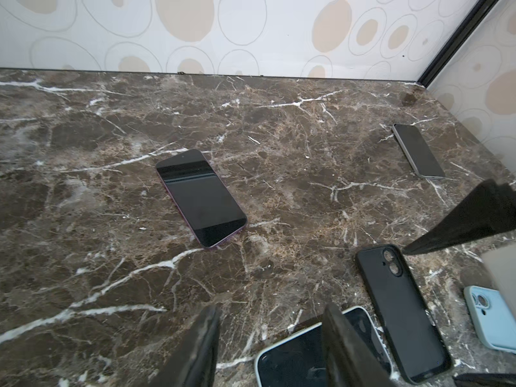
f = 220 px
quick check: the black phone case at (422,356) to the left of gripper?
Answer: No.
which way vertically in the image should the gripper go to back away from the black phone case at (422,356), down or up?
Answer: Up.
Quick one: left or right to back the gripper off from the light blue case at (497,329)?
Answer: Left.
gripper goes 5 centimeters forward, fingertips short of the black phone case at (422,356)?
Answer: Yes.
